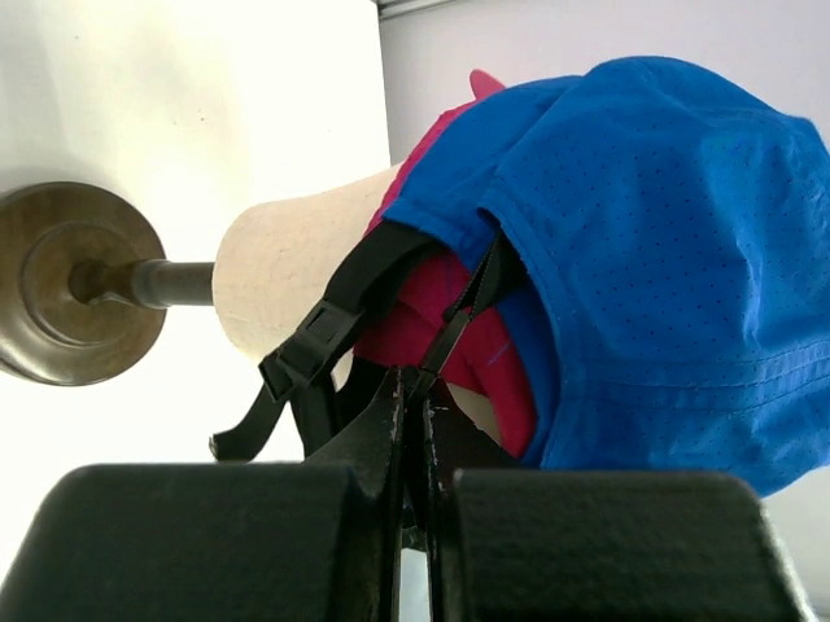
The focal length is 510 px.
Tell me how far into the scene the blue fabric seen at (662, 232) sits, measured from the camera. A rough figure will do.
approximately 0.13 m

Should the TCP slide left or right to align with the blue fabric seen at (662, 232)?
right

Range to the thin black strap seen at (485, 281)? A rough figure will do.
approximately 0.13 m

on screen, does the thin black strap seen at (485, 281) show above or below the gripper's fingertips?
above

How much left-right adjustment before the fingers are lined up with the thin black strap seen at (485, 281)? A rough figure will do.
right: 0.02 m

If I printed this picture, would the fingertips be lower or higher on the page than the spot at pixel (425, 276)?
lower

